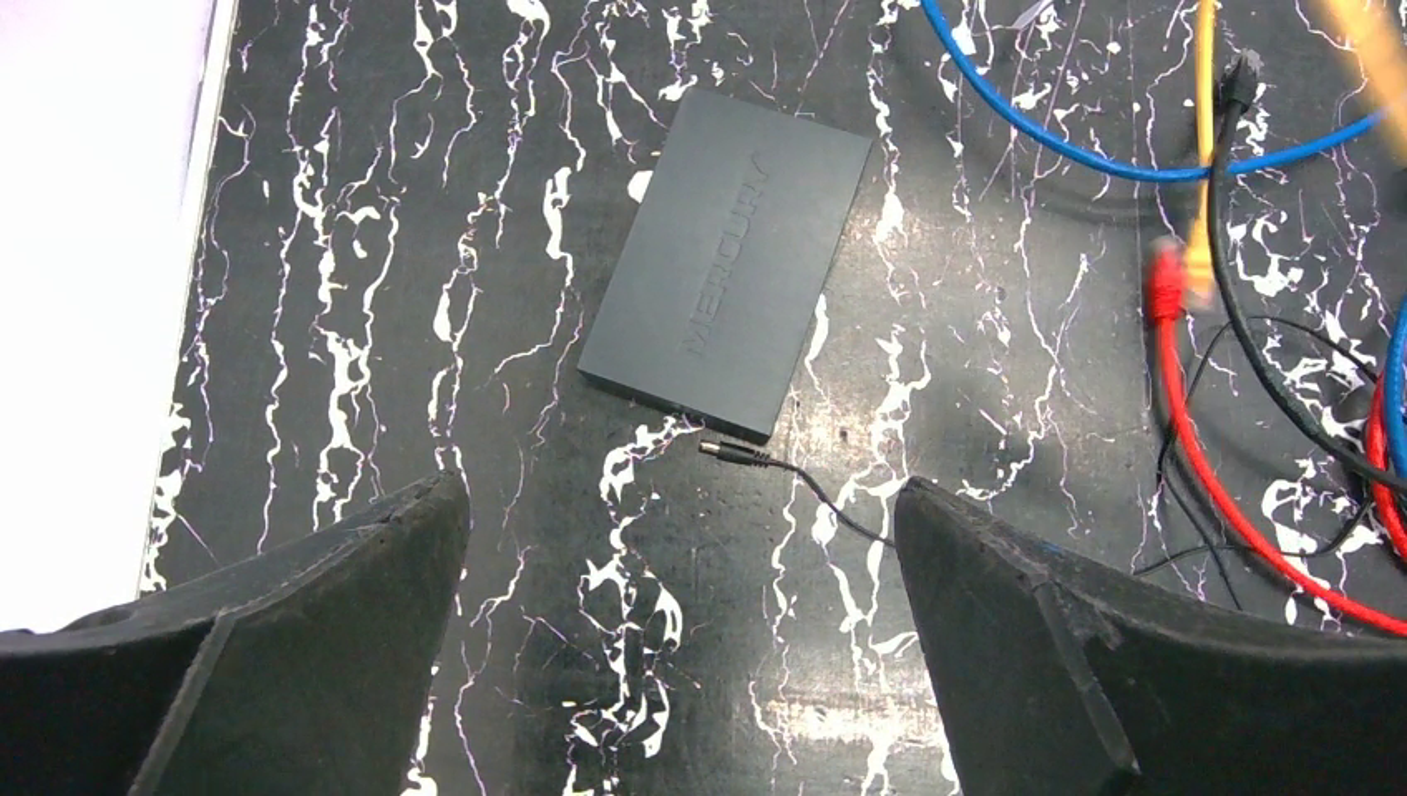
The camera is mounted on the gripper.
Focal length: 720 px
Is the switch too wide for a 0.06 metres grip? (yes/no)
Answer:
Yes
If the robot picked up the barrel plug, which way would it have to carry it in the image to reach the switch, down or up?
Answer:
up
